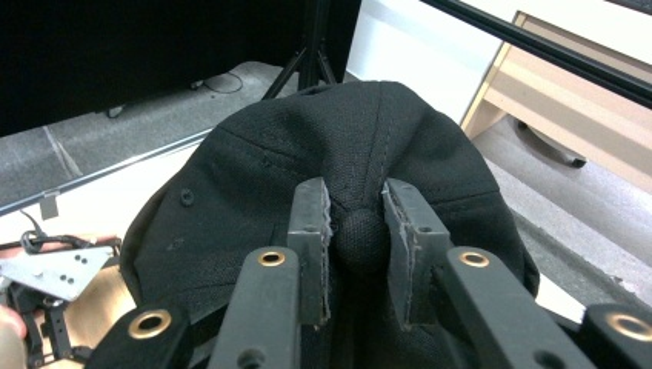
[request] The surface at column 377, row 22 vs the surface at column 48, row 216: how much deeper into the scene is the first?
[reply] About 1.14 m.
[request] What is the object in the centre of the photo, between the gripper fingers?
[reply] The object in the centre is a fabric cap.
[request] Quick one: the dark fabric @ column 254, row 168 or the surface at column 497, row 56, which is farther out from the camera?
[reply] The surface at column 497, row 56.
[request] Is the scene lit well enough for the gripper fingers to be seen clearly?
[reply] Yes, the lighting is sufficient for the gripper fingers to be seen clearly.
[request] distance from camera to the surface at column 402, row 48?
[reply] About 1.59 m.
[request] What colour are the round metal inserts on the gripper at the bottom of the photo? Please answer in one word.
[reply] Gold
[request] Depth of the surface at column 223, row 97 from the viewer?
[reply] About 1.76 m.
